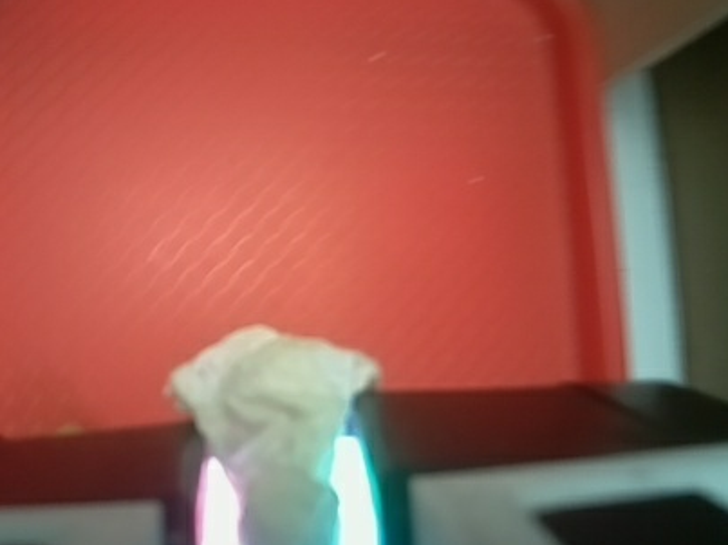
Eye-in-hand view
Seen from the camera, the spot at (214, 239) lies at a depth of 256 millimetres.
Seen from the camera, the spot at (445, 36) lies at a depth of 290 millimetres.
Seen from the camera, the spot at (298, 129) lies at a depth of 270 millimetres.
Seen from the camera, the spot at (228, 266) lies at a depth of 256 millimetres.
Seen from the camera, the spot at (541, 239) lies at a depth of 289 millimetres.
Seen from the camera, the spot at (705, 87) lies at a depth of 288 millimetres.
